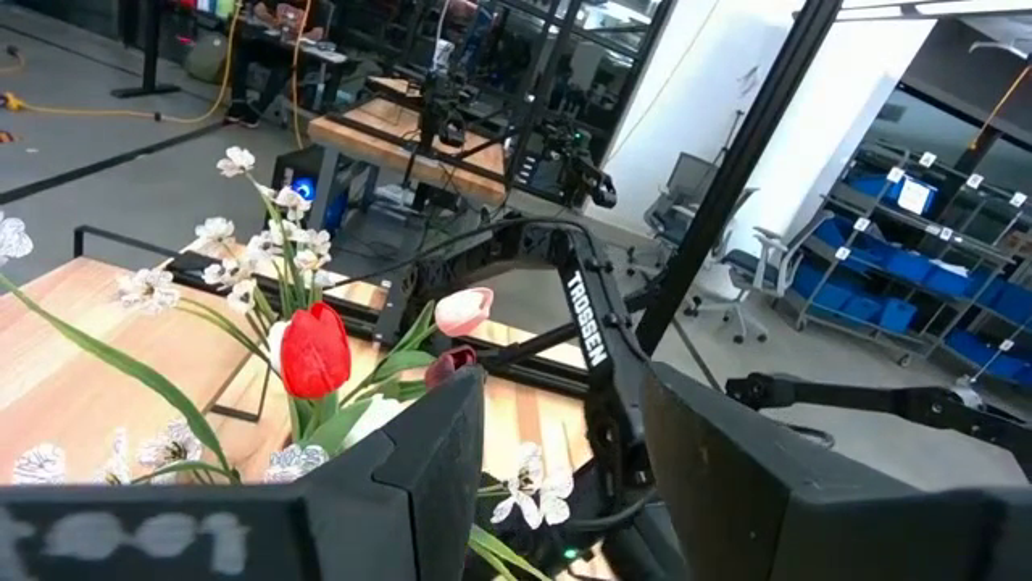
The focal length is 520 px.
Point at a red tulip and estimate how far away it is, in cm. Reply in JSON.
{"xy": [313, 349], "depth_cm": 25.3}
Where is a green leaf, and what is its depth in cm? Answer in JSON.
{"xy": [137, 370], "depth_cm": 20.7}
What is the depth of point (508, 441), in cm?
75.1
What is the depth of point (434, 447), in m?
0.068
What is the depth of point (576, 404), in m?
0.904
